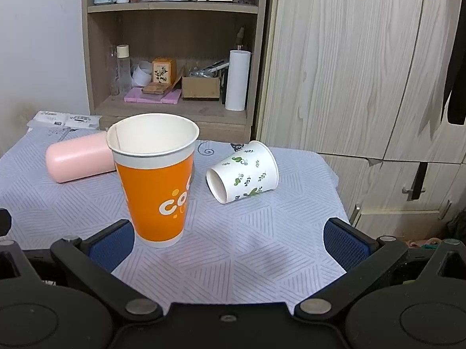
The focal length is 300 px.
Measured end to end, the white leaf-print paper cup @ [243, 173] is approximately ten centimetres.
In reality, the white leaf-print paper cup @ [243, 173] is six centimetres wide.
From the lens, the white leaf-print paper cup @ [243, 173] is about thirty-eight centimetres away.
